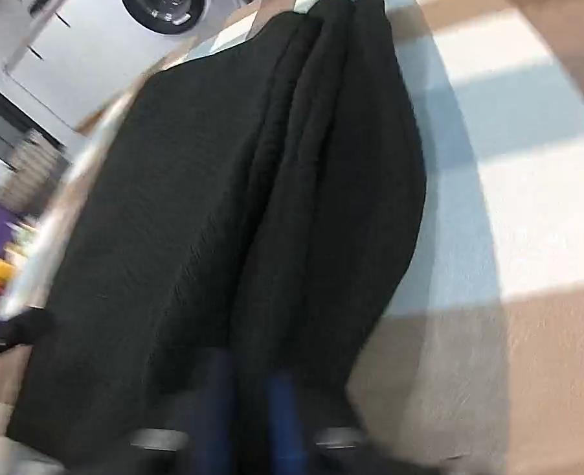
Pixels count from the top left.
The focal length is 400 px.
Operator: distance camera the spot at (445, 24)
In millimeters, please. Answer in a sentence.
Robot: The spot at (445, 24) sits 249 mm from the camera.
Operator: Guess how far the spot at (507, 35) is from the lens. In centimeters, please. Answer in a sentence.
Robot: Relative to the camera, the spot at (507, 35) sits at a depth of 21.0 cm.
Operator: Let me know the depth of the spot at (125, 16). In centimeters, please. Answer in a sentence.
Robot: The spot at (125, 16) lies at roughly 216.0 cm from the camera.
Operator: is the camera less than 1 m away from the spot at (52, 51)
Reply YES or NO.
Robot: NO
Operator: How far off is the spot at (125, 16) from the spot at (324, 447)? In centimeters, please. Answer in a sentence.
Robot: Measured point to point, the spot at (324, 447) and the spot at (125, 16) are 278.3 cm apart.
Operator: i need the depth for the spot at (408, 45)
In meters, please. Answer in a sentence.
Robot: In camera coordinates, the spot at (408, 45) has a depth of 0.255 m.
